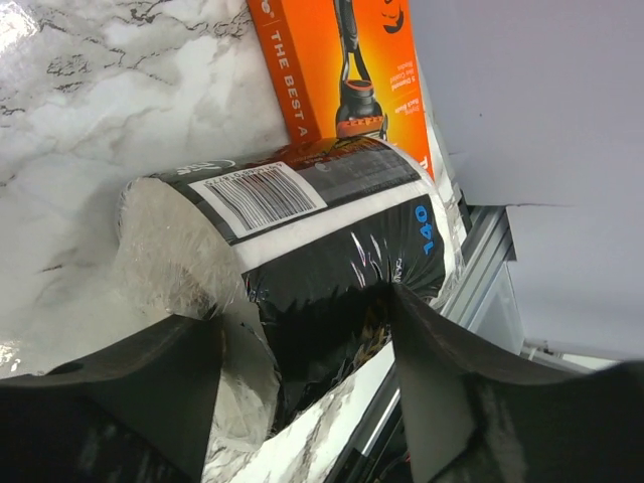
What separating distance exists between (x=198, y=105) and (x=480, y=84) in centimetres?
26.2

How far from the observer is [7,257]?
0.141 metres

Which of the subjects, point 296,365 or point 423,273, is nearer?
point 296,365

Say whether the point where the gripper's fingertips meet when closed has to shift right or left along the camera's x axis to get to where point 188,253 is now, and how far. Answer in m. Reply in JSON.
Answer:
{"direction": "left", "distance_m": 0.036}

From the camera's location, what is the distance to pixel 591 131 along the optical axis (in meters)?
0.323

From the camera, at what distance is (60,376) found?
69 mm

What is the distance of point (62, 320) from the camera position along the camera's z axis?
158mm

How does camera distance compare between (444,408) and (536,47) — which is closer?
(444,408)

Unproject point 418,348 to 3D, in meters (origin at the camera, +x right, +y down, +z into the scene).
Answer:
(0.025, 0.028, 0.106)

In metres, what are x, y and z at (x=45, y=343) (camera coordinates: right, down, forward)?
(-0.111, 0.040, 0.155)

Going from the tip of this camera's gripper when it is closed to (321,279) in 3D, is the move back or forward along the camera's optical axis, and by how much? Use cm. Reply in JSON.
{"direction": "back", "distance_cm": 2.6}

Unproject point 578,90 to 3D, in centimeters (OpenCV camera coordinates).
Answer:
(19.8, -12.0, 30.5)

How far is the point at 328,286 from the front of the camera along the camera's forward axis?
124 millimetres

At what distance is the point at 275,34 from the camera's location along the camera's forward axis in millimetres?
188

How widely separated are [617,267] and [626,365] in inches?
18.28

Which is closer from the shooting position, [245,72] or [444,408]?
[444,408]

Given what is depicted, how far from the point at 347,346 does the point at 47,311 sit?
0.119 metres

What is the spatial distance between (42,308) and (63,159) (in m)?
0.058

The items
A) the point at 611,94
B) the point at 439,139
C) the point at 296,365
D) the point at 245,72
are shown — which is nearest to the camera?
the point at 296,365

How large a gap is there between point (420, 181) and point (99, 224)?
13.3cm

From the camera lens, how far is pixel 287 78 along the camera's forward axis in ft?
0.653

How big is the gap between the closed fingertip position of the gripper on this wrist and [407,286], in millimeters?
38

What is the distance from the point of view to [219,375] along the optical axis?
0.436 ft

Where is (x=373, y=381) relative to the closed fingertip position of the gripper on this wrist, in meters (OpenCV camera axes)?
(0.047, 0.097, 0.183)

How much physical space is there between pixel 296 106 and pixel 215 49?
0.046 m

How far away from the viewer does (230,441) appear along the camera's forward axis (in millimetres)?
144

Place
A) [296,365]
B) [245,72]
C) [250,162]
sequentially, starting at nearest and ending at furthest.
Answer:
[296,365] → [250,162] → [245,72]
